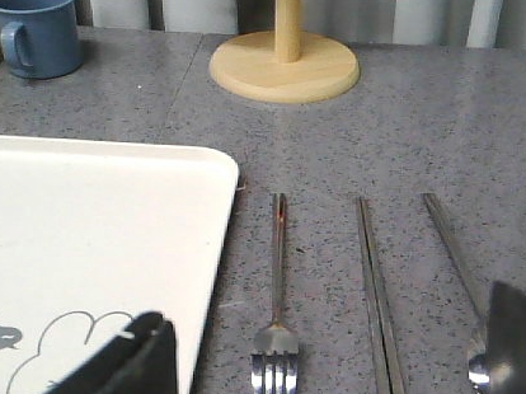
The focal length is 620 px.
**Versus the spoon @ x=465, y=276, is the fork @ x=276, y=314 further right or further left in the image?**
left

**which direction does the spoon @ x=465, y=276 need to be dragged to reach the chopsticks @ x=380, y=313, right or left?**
left

